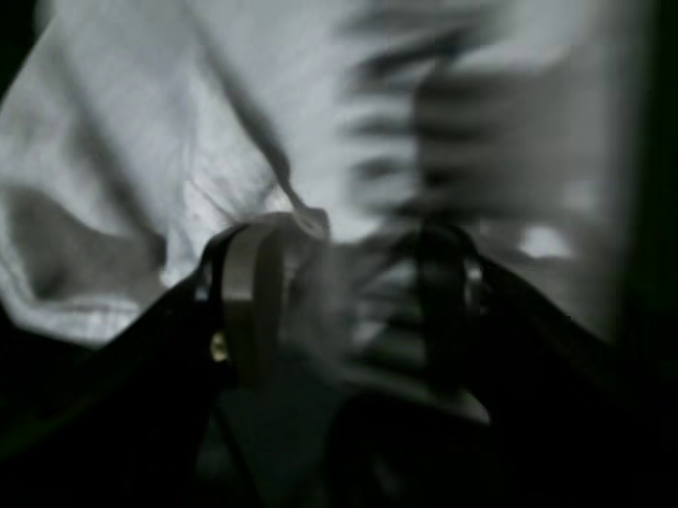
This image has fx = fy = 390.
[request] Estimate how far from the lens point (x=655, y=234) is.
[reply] 130 mm.
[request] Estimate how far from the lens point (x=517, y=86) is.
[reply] 128 mm.
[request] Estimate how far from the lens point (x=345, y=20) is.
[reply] 131 mm.
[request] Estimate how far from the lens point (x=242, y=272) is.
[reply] 81 mm.
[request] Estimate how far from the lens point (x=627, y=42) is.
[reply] 125 mm.
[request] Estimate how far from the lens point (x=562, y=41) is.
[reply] 126 mm.
